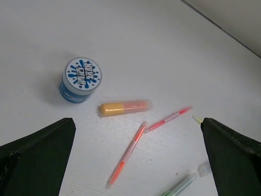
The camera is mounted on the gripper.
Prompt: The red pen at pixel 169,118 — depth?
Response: Close to 49.2 cm.

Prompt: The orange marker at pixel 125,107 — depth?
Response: Close to 44.5 cm.

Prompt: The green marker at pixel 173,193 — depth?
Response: Close to 43.1 cm.

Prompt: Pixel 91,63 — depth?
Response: Close to 38.1 cm.

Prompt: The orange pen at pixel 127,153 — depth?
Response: Close to 42.8 cm.

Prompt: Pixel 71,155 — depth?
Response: Close to 38.7 cm.

